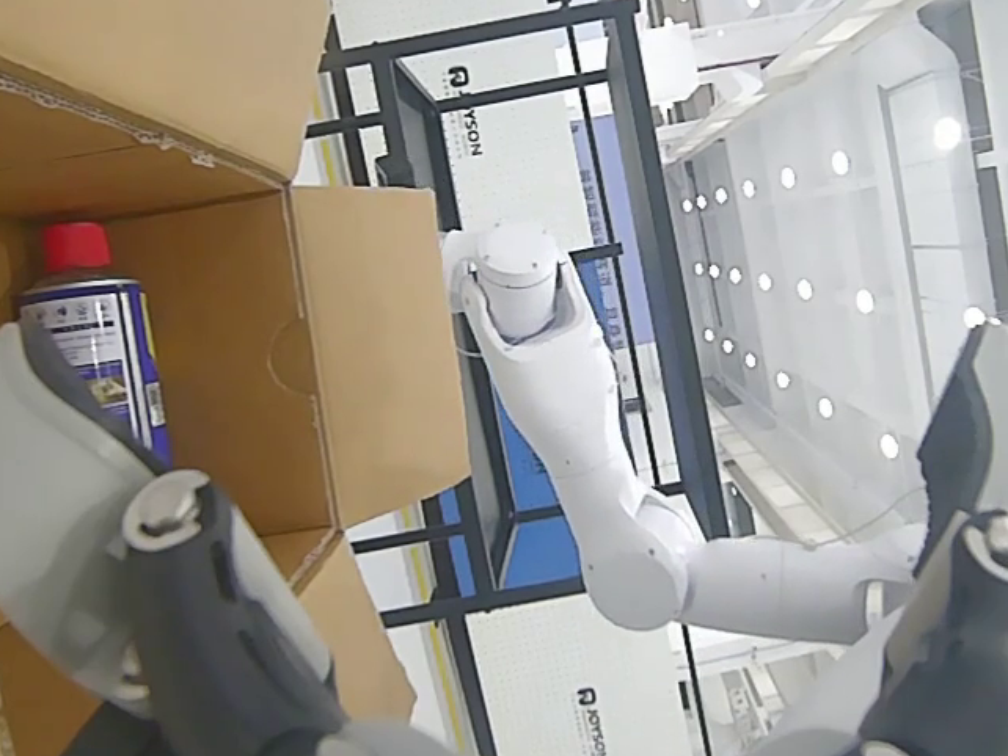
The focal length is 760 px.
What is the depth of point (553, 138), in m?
3.266
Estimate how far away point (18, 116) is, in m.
0.269
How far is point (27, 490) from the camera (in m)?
0.087
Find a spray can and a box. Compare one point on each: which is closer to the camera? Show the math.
Spray can: pixel (96, 316), depth ~ 41.7 cm
Box: pixel (102, 39), depth ~ 26.7 cm
Compare the depths: 26.7 < 41.7
Answer: box
